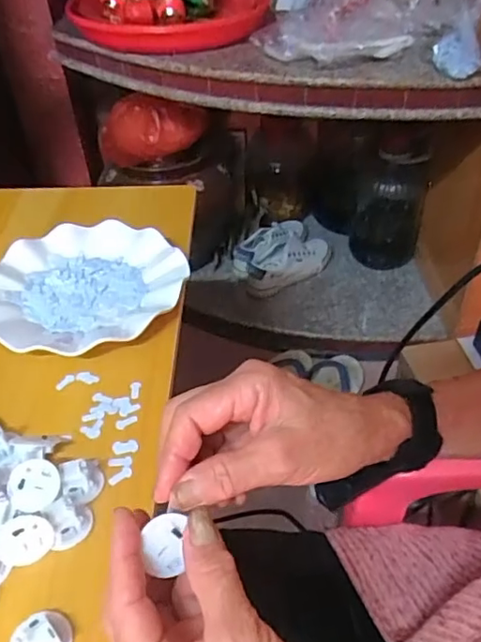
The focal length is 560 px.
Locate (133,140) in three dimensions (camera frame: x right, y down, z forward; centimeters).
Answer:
(-21.3, -36.2, 114.0)

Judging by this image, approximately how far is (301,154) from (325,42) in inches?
20.57

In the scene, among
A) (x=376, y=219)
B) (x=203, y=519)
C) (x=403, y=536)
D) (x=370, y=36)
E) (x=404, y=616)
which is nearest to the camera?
(x=203, y=519)

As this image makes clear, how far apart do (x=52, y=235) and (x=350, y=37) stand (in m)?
0.542

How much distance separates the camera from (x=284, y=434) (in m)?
0.294

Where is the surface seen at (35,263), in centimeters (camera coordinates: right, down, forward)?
(-20.1, -5.6, 56.4)

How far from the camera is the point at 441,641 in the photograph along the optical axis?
339 mm

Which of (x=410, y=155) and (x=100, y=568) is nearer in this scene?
(x=100, y=568)

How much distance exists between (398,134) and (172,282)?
850mm

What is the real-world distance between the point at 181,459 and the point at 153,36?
2.613ft

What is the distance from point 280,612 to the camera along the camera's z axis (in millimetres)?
422

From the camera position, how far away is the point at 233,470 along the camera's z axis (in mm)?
292

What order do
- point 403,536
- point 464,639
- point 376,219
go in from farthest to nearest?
point 376,219
point 403,536
point 464,639

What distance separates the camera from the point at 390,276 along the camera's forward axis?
4.358 ft

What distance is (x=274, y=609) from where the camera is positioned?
42.3 cm

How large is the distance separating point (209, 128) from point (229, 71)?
11.86 inches

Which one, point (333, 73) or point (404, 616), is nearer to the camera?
point (404, 616)

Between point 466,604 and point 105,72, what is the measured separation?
1003 mm

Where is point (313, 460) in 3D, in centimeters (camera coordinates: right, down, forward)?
(3.8, 7.3, 29.3)

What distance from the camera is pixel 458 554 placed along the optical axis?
0.436 m

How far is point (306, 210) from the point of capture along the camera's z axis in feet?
4.739

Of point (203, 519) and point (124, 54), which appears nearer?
point (203, 519)

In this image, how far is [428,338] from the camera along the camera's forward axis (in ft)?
3.825
